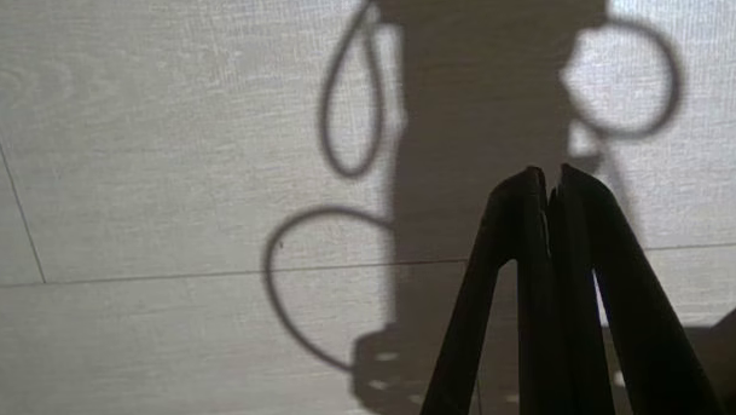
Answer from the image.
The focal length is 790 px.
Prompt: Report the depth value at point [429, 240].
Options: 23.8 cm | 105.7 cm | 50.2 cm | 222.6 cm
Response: 50.2 cm

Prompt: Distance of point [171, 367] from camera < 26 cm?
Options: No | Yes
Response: No

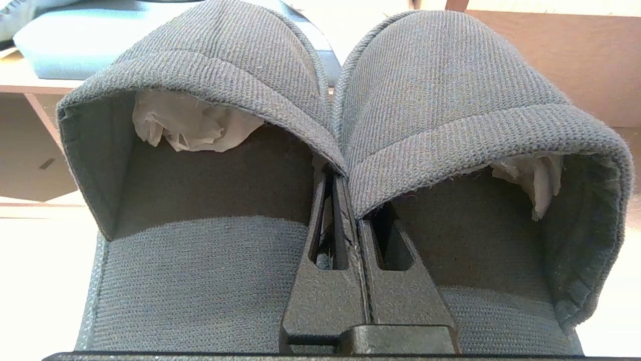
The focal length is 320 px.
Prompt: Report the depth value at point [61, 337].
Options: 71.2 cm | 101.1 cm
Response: 71.2 cm

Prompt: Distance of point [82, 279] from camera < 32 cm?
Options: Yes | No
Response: No

